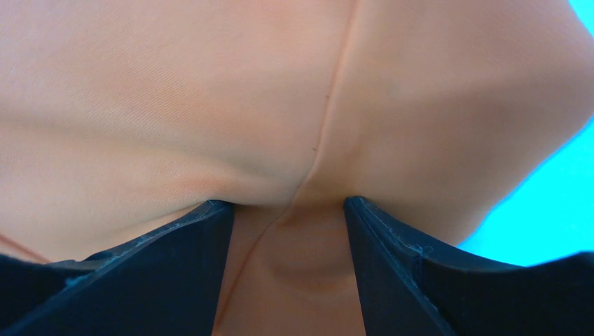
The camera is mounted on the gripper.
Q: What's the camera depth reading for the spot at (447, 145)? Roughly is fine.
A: The spot at (447, 145) sits about 13 centimetres away.
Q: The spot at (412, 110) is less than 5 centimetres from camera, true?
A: no
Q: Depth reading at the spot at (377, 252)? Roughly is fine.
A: I'd say 10 centimetres.
